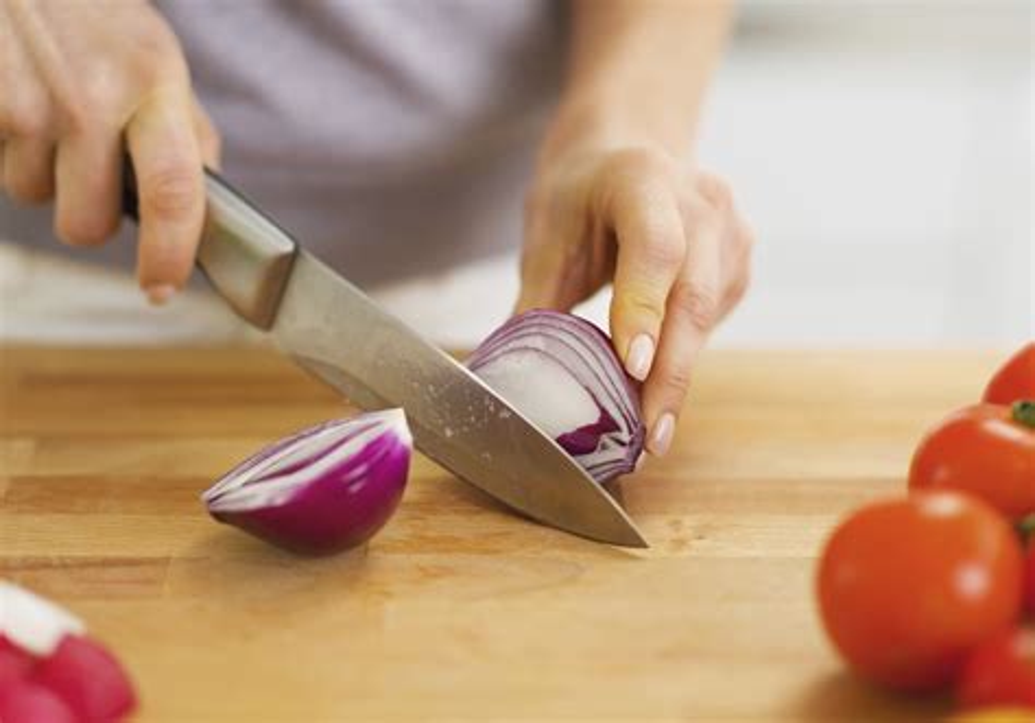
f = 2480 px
Which one is more in the foreground, the tomato located at (918, 586) or the surface at (112, 326)?
The tomato located at (918, 586) is in front.

Tell me how far into the scene the chef's knife located at (391, 370) sits, measured from the camera. Roughly is fine.
95 cm.

For the log: distance between the tomato located at (918, 586) and the halved red onion located at (319, 483)? Roughly is fine.
~21 cm

